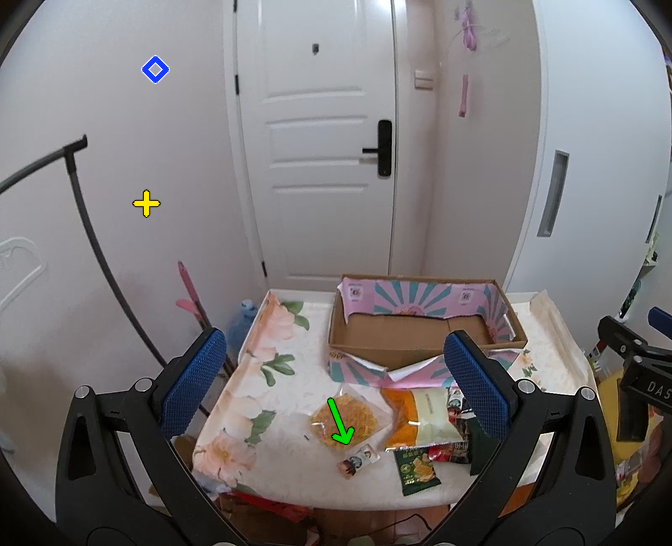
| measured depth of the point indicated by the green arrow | 284 millimetres |
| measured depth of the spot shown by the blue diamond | 534 millimetres |
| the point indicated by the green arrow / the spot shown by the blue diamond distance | 1107 millimetres |
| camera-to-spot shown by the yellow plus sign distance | 661 millimetres |
